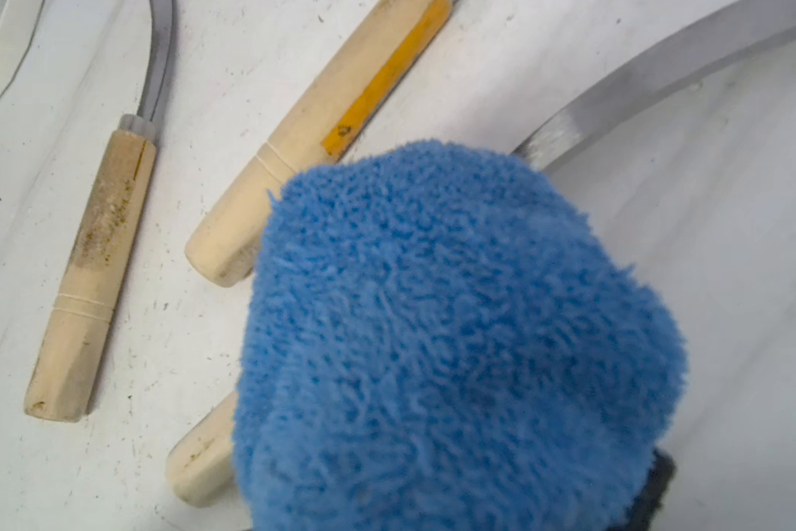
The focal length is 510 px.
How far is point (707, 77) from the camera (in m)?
0.139
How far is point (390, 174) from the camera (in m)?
0.086
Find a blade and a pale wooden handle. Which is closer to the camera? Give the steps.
Blade: at (587, 118), depth ≈ 14.7 cm
Pale wooden handle: at (311, 139), depth ≈ 17.9 cm
Comparison: 14.7 < 17.9
Closer to the camera: blade
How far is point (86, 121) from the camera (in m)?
0.294
